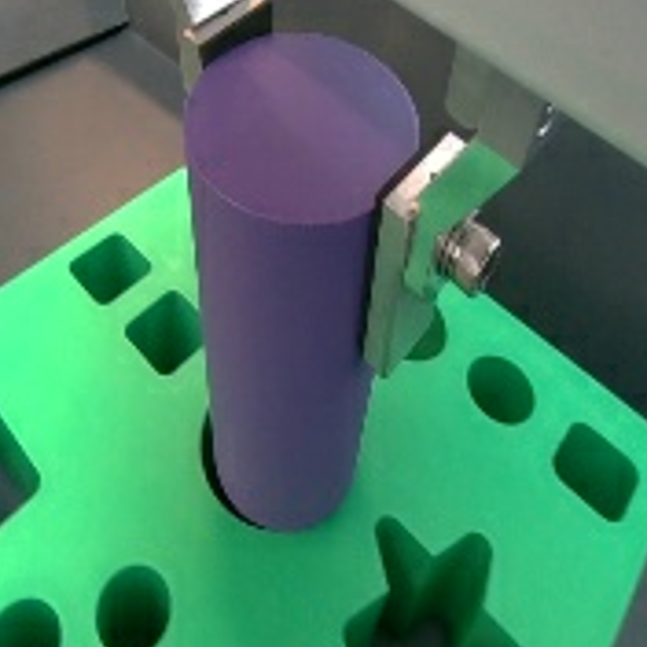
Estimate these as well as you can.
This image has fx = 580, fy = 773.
- The surface at (351, 494) or the surface at (321, 483): which one is nearer the camera?
- the surface at (321, 483)
- The surface at (137, 126) — depth in mm? A rough figure will do.
- about 383 mm
- What's the depth to the surface at (101, 542) in mm? A rough figure will do.
- about 172 mm
- Distance of the surface at (420, 60) from the lens in mm? A rough figure will do.
- about 322 mm
- Camera-to-surface at (340, 325) range in mm? A rough figure will do.
- about 127 mm
- Along the viewing direction, how far away is the surface at (284, 321) in mm? A rough figure will do.
- about 122 mm
